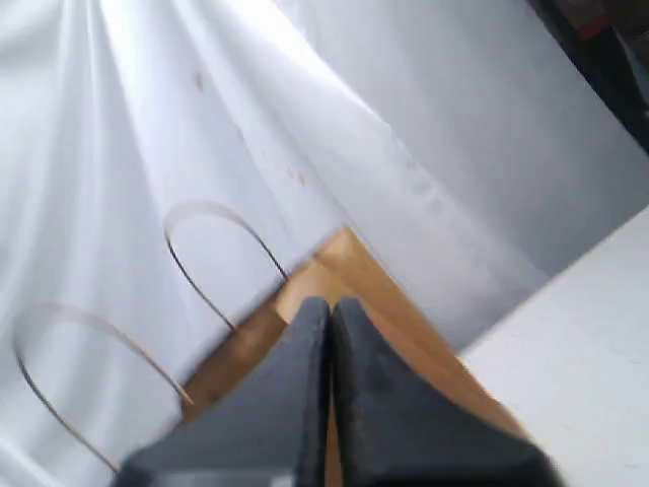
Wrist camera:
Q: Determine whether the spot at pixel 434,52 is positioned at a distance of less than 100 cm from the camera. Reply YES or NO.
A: YES.
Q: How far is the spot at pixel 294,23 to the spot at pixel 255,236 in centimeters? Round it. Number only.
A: 37
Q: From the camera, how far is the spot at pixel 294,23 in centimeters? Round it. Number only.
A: 85
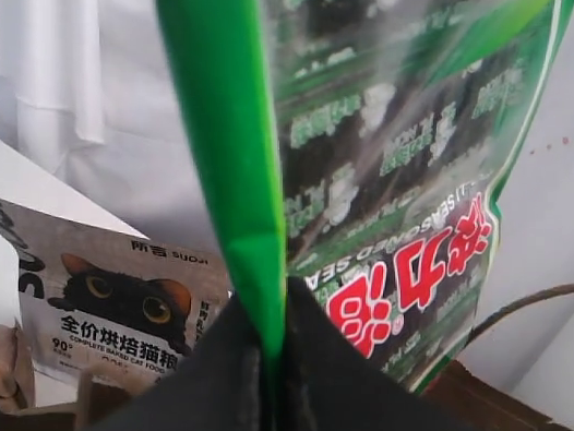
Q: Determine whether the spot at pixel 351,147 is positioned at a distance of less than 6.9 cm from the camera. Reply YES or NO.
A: NO.
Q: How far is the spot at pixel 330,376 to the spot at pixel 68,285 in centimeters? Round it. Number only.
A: 43
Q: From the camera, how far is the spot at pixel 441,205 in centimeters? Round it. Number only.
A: 18
